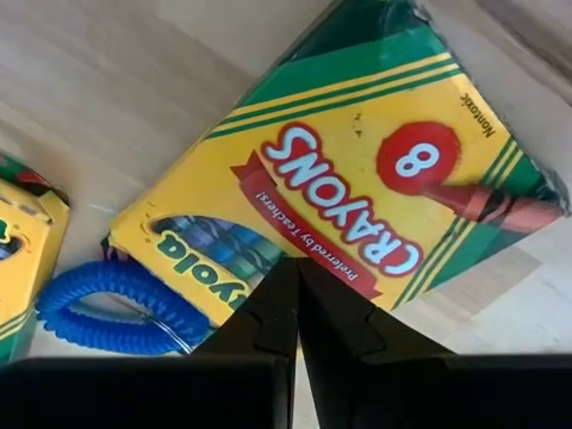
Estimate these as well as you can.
Find the distance between the spot at pixel (73,74) and the camera.
A) 0.127 m
B) 0.088 m
B
Which one is deeper in the image, the spot at pixel (554,62) or the spot at pixel (349,238)?
A) the spot at pixel (554,62)
B) the spot at pixel (349,238)
B
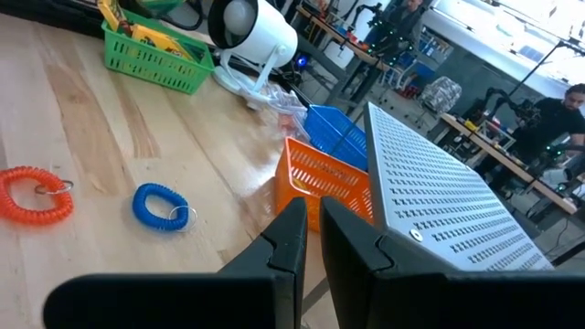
Find the distance between the spot at pixel (119,264) and the camera.
A) 0.395 m
B) 0.707 m
C) 0.221 m
D) 0.123 m
C
Which one is deeper in the image, the spot at pixel (70,205) or the spot at pixel (169,40)?
A) the spot at pixel (70,205)
B) the spot at pixel (169,40)
B
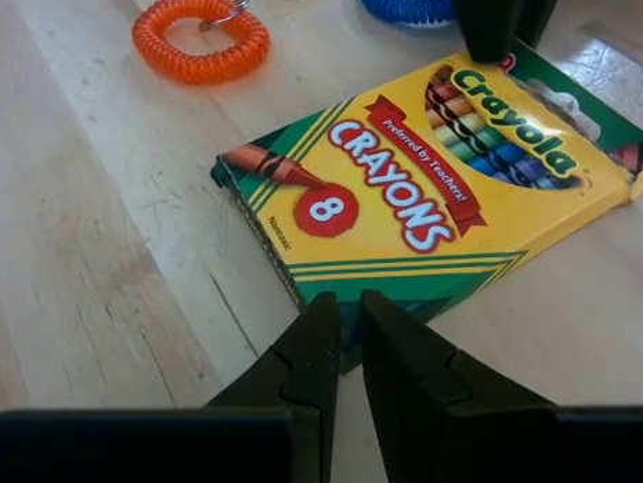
Find the distance between the spot at pixel (383,273) and the camera.
A) 0.042 m
B) 0.069 m
C) 0.115 m
C
Which one is deeper in the image, the spot at pixel (591,108) or the spot at pixel (564,307)?
A) the spot at pixel (591,108)
B) the spot at pixel (564,307)
A
